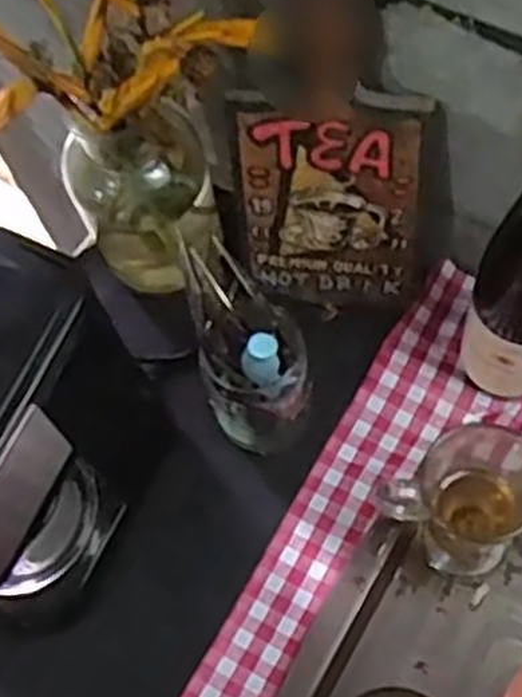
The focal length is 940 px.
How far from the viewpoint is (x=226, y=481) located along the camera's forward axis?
2.321ft

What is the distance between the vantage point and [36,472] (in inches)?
21.03

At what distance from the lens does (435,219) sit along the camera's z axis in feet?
2.329

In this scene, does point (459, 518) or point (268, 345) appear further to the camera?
point (459, 518)

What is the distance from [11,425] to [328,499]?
0.953ft

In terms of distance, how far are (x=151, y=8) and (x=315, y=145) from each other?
0.150 m

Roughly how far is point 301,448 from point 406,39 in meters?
0.306

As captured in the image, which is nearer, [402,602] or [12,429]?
[12,429]

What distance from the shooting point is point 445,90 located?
610 millimetres

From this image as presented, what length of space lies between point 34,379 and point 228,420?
23.3 centimetres

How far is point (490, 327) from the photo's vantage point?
648 mm

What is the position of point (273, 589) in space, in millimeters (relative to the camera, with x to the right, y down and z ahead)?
(9, 177, 685)

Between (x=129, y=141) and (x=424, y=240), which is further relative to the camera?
(x=424, y=240)

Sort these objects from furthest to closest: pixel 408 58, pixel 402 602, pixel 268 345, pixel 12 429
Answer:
pixel 402 602 → pixel 408 58 → pixel 268 345 → pixel 12 429

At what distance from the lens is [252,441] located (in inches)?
28.29

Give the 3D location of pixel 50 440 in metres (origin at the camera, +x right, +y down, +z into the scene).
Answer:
(-0.118, 0.052, 0.534)

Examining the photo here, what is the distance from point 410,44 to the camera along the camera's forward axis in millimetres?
592

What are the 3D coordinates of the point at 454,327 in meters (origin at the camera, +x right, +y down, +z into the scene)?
(0.156, -0.017, 0.755)

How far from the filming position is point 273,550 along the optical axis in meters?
0.692

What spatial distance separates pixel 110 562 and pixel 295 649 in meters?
0.148

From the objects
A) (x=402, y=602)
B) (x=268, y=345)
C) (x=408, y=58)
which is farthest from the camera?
(x=402, y=602)

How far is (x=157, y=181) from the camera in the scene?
673 millimetres

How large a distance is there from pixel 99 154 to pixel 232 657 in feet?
1.206
